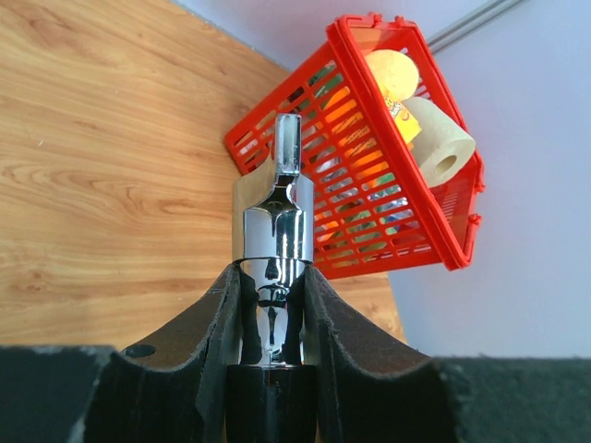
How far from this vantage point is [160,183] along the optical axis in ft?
1.512

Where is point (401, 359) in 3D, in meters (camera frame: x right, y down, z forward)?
(0.019, 0.025, 0.072)

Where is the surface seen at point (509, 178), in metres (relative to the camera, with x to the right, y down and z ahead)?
(0.419, -0.084, 0.801)

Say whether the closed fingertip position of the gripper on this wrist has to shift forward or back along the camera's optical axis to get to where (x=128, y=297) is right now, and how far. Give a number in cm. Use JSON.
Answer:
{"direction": "forward", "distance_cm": 23.2}

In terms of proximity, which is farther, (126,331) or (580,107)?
(580,107)

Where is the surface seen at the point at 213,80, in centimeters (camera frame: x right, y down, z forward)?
(-12.8, -21.9, 61.6)

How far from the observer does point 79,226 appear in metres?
0.367

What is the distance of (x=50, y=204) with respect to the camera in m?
0.351

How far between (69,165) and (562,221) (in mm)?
796

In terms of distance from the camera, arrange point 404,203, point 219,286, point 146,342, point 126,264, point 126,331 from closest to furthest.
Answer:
1. point 146,342
2. point 219,286
3. point 126,331
4. point 126,264
5. point 404,203

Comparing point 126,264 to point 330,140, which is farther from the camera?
point 330,140

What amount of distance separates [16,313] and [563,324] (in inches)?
32.56

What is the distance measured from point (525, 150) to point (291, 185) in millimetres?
807

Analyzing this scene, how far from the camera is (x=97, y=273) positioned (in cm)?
36.4

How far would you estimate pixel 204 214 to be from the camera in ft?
1.641

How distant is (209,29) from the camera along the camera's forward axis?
655 millimetres

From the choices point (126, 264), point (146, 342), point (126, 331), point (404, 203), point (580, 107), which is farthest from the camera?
point (580, 107)

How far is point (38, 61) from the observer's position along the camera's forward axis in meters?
0.390

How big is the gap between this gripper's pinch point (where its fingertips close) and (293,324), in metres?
0.032

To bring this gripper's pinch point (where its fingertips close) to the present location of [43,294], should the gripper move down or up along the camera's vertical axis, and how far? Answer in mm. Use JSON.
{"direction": "down", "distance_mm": 43}

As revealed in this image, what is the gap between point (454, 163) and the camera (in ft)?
2.077

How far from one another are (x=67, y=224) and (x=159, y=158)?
0.148 m

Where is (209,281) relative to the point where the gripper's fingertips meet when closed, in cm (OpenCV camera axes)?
(-9.5, 5.3, 32.1)

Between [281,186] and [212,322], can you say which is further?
[281,186]

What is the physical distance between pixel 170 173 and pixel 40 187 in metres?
0.154

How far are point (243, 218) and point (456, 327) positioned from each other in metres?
0.813

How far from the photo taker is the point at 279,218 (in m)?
0.126
